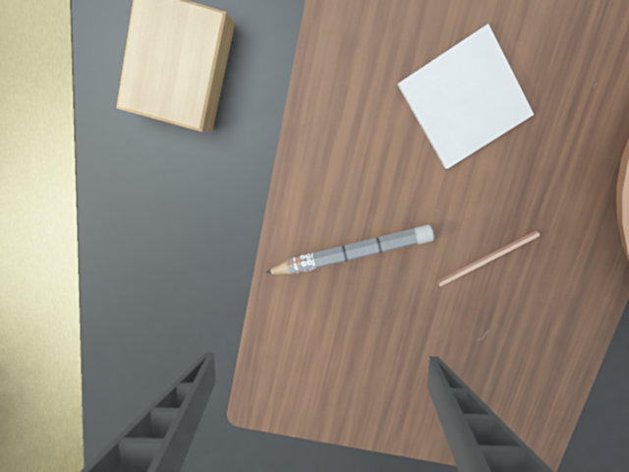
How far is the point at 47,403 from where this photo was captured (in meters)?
1.320

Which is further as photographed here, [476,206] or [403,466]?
[403,466]

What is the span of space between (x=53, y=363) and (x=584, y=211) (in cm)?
144.4

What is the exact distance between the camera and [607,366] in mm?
287

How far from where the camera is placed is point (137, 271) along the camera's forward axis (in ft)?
0.882

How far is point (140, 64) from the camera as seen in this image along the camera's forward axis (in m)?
0.214

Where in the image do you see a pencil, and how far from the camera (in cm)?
(355, 251), 25.6 cm

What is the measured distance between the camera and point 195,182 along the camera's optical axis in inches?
10.06

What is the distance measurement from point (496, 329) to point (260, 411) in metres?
0.165

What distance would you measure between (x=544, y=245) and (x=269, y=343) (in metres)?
0.182

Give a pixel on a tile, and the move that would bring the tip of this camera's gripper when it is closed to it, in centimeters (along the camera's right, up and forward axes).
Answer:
[466,97], offset (8.2, 12.4, 8.6)

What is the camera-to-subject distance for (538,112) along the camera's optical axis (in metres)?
0.246

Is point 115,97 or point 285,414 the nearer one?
point 115,97

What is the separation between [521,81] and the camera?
0.794 ft

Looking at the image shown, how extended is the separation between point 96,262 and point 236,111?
0.415 ft

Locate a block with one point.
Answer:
(175, 62)

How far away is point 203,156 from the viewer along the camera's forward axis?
9.92 inches

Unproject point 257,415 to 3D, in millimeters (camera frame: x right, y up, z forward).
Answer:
(-39, -121, 293)

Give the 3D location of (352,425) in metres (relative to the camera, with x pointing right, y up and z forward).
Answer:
(0.026, -0.129, 0.295)
